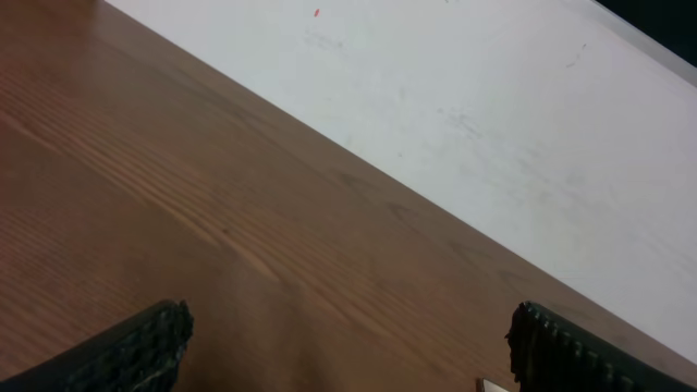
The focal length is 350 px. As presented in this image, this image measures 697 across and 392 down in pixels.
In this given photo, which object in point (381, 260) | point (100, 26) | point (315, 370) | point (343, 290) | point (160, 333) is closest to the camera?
point (160, 333)

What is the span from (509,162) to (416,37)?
0.25 metres

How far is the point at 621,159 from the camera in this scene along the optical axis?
542 millimetres

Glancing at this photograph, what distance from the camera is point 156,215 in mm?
302

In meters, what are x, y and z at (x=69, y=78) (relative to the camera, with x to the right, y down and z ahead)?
(-0.307, -0.128, 0.380)

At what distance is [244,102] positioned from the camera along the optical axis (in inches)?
21.80

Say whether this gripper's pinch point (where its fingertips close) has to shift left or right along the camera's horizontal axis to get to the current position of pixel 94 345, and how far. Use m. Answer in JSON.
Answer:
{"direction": "left", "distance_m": 0.049}

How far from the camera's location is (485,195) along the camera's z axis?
0.60 metres

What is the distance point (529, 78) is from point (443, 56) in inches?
5.14

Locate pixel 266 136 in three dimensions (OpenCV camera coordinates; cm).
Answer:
(-12.2, -8.6, 50.5)

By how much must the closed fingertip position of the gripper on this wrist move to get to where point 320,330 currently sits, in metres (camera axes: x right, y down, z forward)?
(-0.025, 0.079, 0.202)

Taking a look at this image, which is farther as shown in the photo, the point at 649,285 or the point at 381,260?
the point at 649,285

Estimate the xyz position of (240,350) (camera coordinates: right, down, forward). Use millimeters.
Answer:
(-79, 109, 249)

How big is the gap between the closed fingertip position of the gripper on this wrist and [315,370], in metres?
0.20

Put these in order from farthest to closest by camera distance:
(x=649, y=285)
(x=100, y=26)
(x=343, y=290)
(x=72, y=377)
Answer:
(x=649, y=285) → (x=100, y=26) → (x=343, y=290) → (x=72, y=377)

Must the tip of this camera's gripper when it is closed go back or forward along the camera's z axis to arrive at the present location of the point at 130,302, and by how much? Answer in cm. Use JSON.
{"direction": "forward", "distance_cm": 14.1}

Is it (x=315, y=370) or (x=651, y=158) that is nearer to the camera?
(x=315, y=370)

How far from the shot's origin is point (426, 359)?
0.33m

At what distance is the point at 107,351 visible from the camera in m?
0.07

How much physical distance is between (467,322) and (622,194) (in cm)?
36.9

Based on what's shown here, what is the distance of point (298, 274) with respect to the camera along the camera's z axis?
0.33 metres

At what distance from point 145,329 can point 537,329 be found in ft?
0.31

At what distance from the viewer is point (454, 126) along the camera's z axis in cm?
56.3

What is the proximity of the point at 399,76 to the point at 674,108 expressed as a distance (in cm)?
39.9

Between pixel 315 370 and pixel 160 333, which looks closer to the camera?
pixel 160 333

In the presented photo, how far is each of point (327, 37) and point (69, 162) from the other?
38.7cm

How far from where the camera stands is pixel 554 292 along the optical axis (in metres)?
0.60
